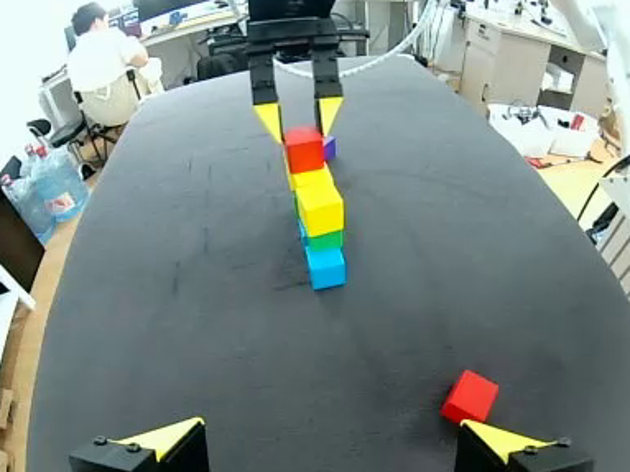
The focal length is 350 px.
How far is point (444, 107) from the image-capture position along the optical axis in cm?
58.4

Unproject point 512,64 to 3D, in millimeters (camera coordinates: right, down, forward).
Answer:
(1151, -1102, 1677)

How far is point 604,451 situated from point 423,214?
31.4cm

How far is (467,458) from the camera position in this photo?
0.283 feet

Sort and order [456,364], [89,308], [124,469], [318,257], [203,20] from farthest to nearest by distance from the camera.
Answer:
[203,20]
[89,308]
[318,257]
[456,364]
[124,469]

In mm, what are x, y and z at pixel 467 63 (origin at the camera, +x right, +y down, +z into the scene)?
(987, -1212, 1973)

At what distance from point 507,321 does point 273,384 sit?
0.217 m

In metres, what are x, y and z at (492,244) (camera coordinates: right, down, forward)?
(0.193, 0.003, 0.345)

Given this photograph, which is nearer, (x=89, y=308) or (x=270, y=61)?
(x=270, y=61)

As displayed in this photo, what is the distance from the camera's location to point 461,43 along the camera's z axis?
2.037 meters

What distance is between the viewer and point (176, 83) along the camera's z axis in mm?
2691

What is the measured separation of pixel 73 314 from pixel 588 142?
8.909 feet

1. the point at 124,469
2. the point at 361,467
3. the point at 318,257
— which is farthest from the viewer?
the point at 318,257

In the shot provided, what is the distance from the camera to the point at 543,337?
0.857ft

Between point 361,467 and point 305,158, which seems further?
point 305,158

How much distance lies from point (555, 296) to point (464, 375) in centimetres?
16.2

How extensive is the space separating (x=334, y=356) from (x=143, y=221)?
0.308 metres

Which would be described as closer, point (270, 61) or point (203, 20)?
point (270, 61)

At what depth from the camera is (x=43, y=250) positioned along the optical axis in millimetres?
1548

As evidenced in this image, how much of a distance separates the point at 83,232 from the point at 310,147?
1.192 ft

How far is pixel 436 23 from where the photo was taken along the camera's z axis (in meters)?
2.241

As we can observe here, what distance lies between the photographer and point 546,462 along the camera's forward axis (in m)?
0.057

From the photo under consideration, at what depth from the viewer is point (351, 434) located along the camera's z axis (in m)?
0.223
